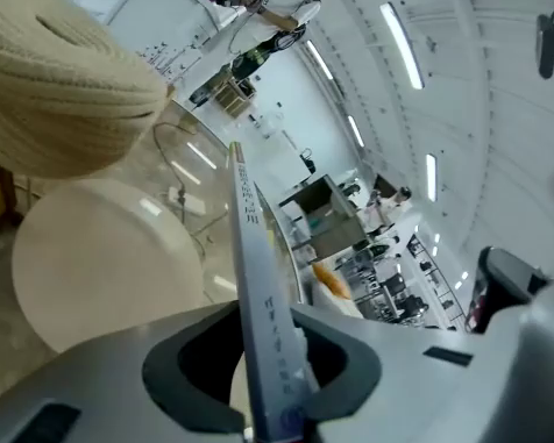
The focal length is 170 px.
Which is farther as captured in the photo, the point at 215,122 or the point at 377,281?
the point at 377,281

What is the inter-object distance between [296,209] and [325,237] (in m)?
1.025

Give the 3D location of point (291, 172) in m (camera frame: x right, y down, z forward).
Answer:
(0.303, -0.985, 3.459)

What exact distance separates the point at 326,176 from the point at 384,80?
263.3 centimetres

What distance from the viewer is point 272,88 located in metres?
4.946

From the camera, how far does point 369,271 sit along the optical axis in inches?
169.52

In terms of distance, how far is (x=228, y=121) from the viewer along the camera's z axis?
2.678 metres

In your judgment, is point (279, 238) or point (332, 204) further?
point (332, 204)

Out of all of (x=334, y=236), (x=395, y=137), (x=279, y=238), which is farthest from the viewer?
(x=395, y=137)

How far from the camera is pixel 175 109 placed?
32.0 centimetres

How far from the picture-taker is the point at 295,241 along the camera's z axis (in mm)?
2279

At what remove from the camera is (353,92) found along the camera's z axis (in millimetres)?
4119

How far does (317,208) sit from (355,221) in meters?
0.837

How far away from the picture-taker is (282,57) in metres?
4.350

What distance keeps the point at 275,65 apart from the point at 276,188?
15.480 ft

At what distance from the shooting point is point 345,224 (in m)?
1.746

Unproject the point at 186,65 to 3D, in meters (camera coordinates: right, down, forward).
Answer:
(-0.141, -0.257, 0.202)
